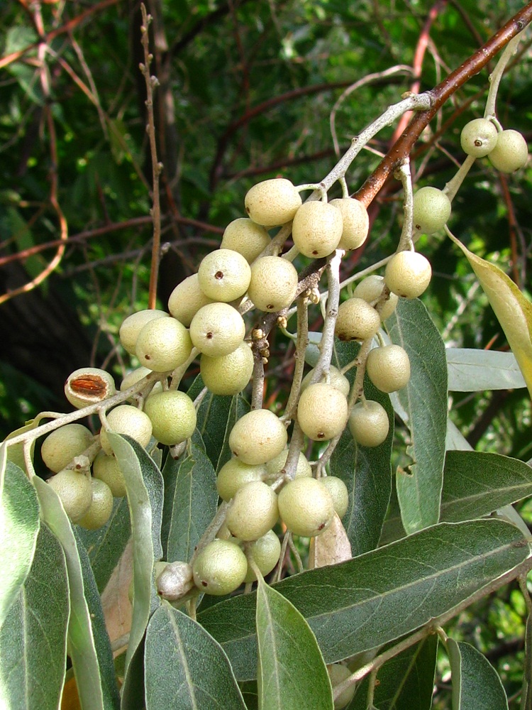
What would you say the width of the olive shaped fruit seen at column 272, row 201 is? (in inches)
0.4
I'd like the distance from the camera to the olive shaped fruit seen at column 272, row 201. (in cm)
23.4
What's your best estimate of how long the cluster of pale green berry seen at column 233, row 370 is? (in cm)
11.6
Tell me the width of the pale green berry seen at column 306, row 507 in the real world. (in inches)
0.5
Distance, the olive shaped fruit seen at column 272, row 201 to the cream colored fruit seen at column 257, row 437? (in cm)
4.9
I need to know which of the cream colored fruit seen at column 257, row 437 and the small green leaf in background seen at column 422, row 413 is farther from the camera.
small green leaf in background
